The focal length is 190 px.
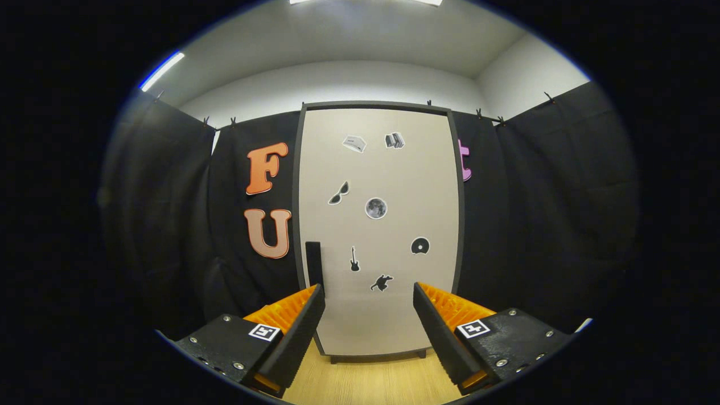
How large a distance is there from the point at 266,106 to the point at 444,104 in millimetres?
1196

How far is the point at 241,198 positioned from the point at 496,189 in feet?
4.708

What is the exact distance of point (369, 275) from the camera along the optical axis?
34.8cm

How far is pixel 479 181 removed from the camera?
2.917 ft

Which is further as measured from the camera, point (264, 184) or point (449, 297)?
point (264, 184)

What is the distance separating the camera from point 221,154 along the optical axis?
91.5 centimetres

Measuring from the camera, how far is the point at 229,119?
987 millimetres

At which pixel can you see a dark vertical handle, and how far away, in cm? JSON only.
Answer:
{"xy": [314, 264], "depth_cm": 33.6}

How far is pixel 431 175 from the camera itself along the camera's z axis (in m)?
0.356

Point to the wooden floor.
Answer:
[373, 384]

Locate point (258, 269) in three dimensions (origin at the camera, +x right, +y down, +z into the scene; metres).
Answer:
(-0.577, 0.421, 0.874)

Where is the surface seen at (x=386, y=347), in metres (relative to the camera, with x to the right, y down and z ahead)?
(0.065, 0.434, 0.339)

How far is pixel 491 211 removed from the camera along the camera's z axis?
86.1 cm

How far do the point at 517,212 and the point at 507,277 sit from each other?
40.6 cm

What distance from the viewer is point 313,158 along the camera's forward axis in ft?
1.201

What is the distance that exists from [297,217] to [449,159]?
0.347 meters

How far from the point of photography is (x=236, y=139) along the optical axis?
92.4 cm

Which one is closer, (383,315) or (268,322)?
(268,322)

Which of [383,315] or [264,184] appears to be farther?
[264,184]

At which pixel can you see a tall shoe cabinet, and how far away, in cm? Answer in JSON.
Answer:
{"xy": [377, 167], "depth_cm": 36.0}
